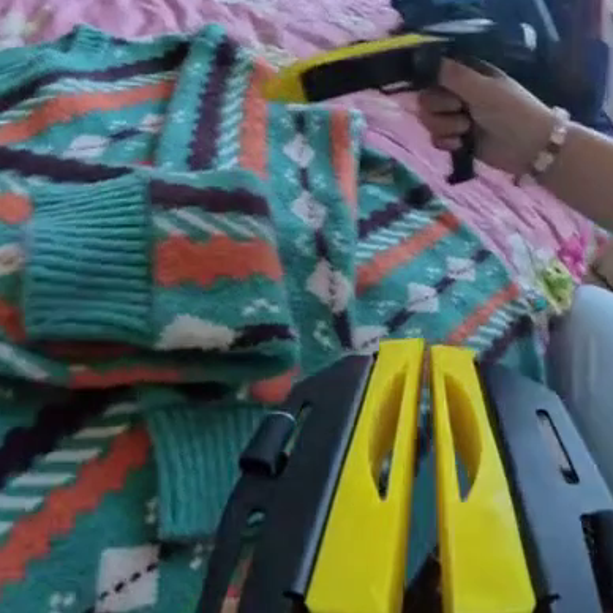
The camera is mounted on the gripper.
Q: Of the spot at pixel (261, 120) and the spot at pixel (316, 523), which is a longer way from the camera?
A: The spot at pixel (261, 120)
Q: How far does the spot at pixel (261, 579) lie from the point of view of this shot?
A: 0.06 metres
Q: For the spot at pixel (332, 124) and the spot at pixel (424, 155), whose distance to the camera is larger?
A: The spot at pixel (424, 155)
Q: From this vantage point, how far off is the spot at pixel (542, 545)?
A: 0.06 metres
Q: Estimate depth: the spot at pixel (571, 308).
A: 0.58 metres
